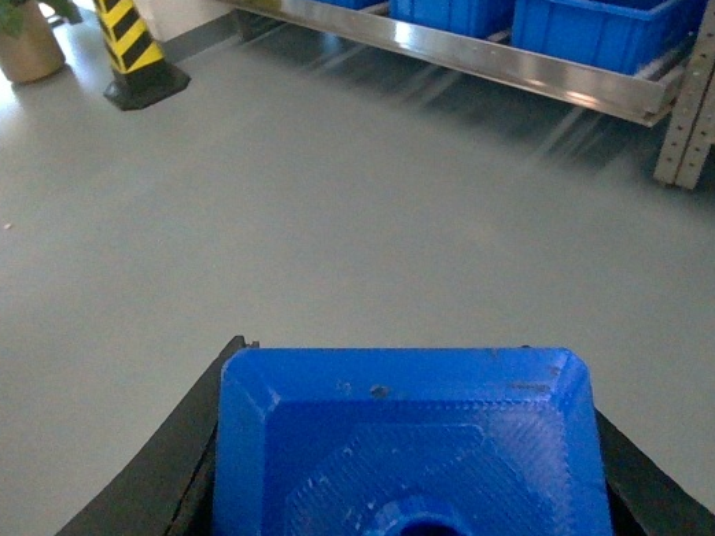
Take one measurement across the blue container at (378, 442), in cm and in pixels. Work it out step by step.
True size ≈ 4.6 cm
Opposite edges: (217, 442), (597, 442)
Size in the image = 597 − 217 = 380 px
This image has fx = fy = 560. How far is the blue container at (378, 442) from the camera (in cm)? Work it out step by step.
Distance from the camera = focal length × true size ÷ size in the image = 560 × 4.6 ÷ 380 = 6.8 cm
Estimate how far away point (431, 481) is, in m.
0.062
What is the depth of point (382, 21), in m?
1.797
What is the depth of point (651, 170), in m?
1.628
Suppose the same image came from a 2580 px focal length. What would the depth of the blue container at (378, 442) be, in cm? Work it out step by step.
Distance from the camera = focal length × true size ÷ size in the image = 2580 × 4.6 ÷ 380 = 31.2 cm
